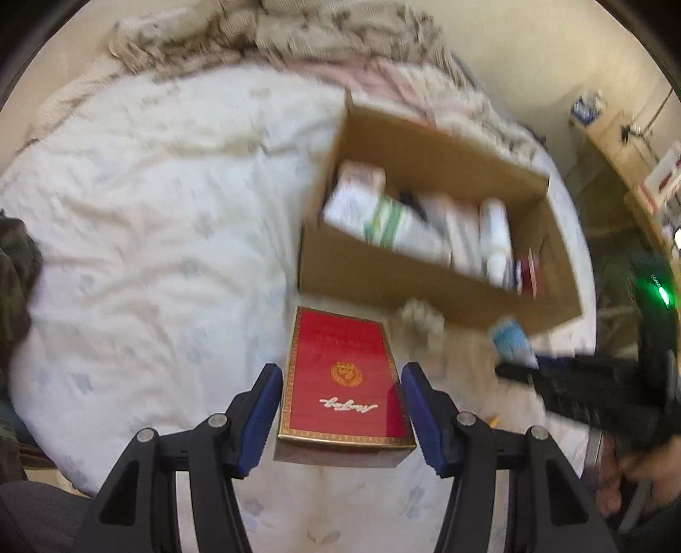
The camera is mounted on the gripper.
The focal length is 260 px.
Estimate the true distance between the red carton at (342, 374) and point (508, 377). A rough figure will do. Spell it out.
Fifteen centimetres.

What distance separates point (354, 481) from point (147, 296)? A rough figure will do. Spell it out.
Twenty-four centimetres.

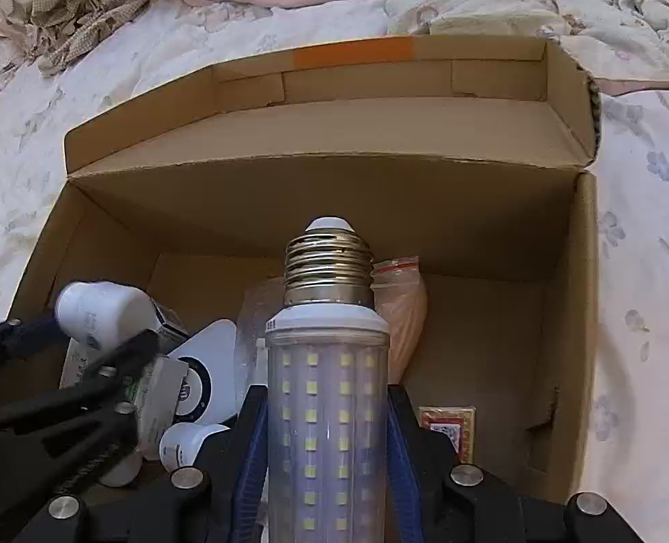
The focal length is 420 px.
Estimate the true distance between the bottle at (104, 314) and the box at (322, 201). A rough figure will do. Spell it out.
Twelve centimetres.

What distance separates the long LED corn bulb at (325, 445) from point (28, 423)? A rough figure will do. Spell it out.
Twelve centimetres.

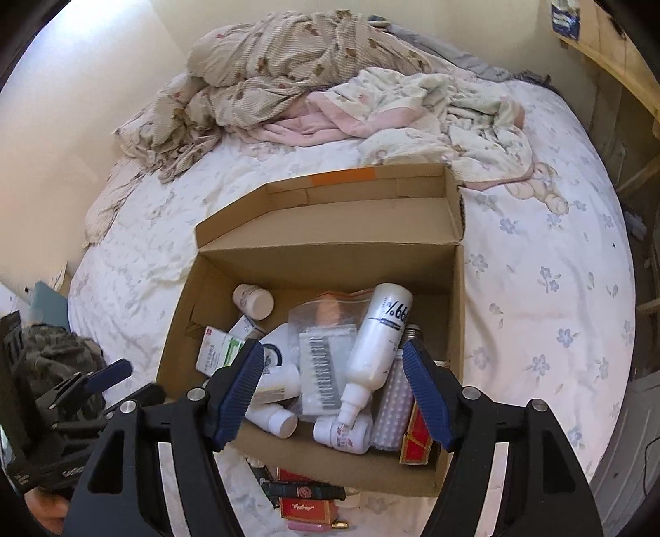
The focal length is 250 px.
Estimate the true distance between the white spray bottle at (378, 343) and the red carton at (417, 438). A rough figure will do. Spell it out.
Nine centimetres.

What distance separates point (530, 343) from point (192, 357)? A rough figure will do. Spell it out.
Thirty-eight centimetres.

